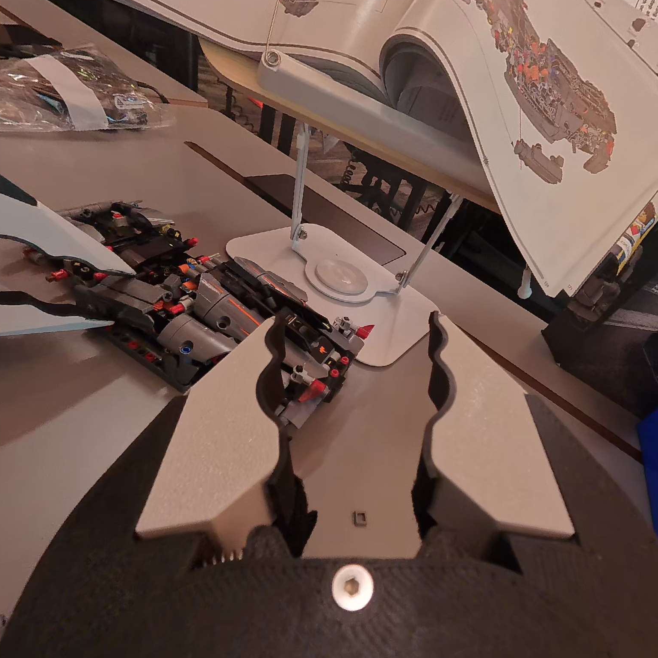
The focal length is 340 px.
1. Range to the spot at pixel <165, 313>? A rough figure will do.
About 0.24 metres.
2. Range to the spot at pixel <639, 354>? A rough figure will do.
About 0.35 metres.
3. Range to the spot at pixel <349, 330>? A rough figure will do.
About 0.27 metres.
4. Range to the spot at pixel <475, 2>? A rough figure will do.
About 0.22 metres.
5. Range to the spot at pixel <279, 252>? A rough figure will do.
About 0.41 metres.
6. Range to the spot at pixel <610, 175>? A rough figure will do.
About 0.26 metres.
